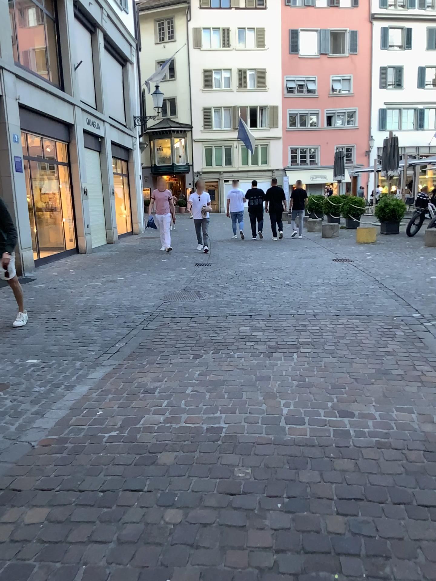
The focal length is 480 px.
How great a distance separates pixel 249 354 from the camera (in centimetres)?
400

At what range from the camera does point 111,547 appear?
1805mm

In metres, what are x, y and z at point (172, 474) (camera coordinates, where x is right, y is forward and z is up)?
(-0.21, 2.26, -0.89)

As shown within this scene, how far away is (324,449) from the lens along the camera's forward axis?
7.93ft

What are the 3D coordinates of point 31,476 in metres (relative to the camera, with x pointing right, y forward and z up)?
(-0.90, 2.35, -0.94)

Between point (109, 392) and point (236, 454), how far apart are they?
127cm

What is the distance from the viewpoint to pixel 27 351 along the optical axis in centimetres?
436

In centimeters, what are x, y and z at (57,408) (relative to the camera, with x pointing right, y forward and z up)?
(-105, 314, -81)

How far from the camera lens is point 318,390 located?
317cm

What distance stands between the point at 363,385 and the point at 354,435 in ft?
2.41

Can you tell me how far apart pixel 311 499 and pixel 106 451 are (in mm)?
1094

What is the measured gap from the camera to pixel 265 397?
310 centimetres

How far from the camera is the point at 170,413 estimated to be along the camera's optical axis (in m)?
2.94

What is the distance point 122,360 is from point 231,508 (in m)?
2.22

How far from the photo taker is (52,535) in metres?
1.90

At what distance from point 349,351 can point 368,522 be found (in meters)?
2.17

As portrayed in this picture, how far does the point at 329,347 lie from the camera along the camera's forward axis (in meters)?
4.08
